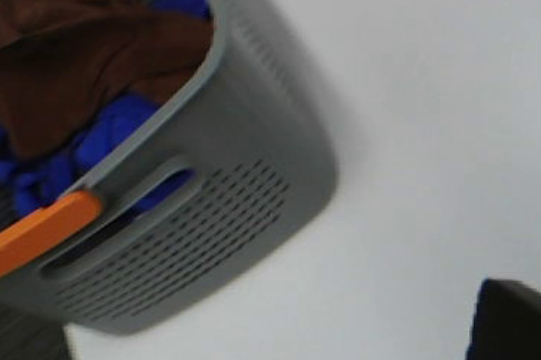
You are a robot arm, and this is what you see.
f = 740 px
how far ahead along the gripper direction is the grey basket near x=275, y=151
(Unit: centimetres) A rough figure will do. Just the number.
32
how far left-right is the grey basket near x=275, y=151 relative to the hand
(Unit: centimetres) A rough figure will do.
right by 7
